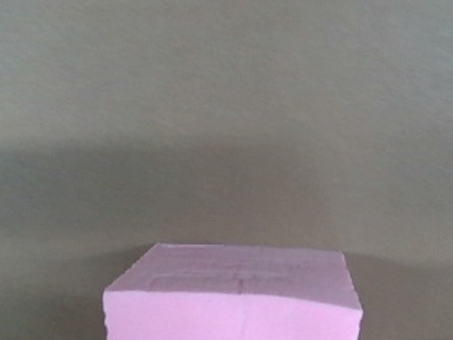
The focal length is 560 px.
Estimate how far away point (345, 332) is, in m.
0.130
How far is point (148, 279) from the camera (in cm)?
13.9
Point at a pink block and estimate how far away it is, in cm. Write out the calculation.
Position in the image: (210, 324)
Endpoints: (107, 324), (358, 324)
Span in pixels = 358 - 107 = 251 px
True span ~ 5.9 cm
Depth = focal length * true span / span in pixels = 560 * 5.9 / 251 = 13.2 cm
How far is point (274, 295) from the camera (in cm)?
12.9
